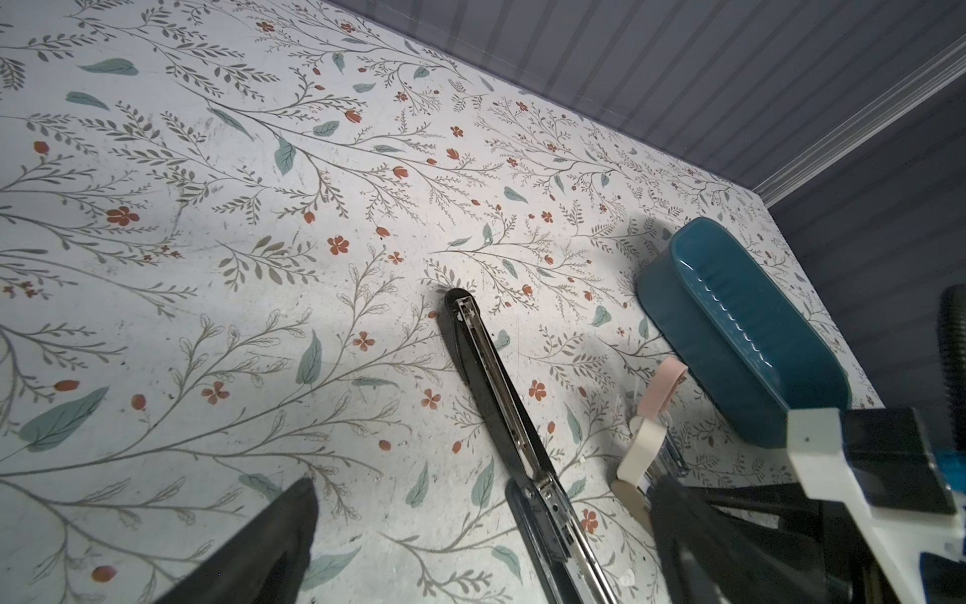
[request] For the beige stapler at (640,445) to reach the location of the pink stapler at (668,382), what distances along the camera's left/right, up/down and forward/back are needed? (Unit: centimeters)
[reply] Right by 4.0 centimetres, then up by 3.2 centimetres, then forward by 3.7 centimetres
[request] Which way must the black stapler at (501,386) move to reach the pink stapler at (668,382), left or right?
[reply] Right
